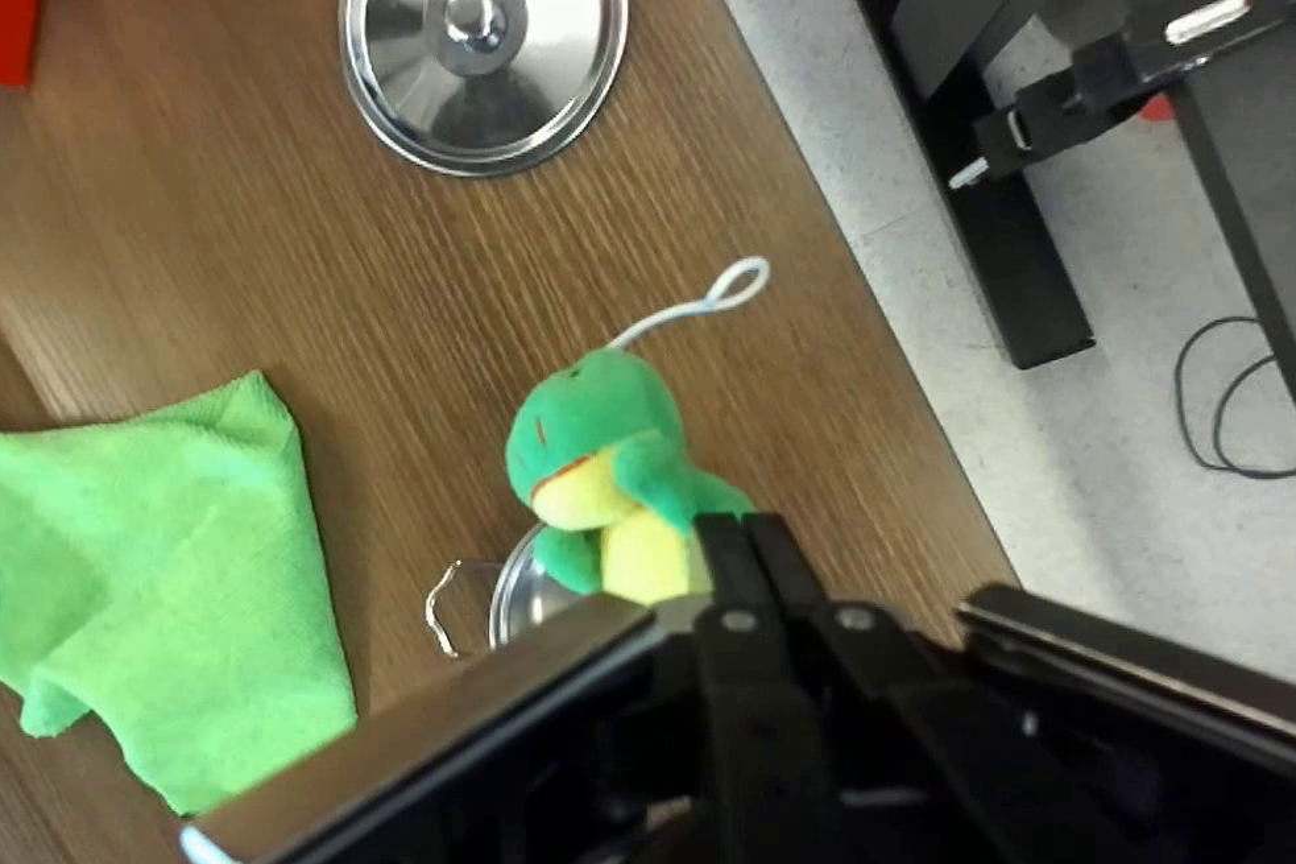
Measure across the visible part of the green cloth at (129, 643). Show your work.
Actual span ≈ 13.7 cm
Endpoints: (85, 426), (160, 791)
Apparent span = √((160 − 85)² + (791 − 426)²) = 373 px
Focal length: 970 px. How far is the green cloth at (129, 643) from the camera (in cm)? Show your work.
Depth = focal length × actual span ÷ apparent span = 970 × 13.7 ÷ 373 = 35.6 cm
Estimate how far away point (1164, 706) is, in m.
0.104
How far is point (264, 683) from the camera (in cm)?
34.6
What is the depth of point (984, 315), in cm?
100.4
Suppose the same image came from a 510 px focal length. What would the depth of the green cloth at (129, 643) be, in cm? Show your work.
Depth = focal length × actual span ÷ apparent span = 510 × 13.7 ÷ 373 = 18.7 cm
